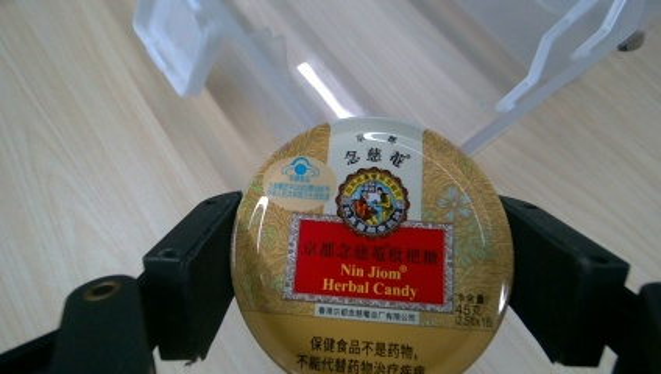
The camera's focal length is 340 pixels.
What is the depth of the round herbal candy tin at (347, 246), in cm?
7.8
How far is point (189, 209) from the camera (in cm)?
22.8
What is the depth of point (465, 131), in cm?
26.0
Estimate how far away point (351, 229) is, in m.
0.077
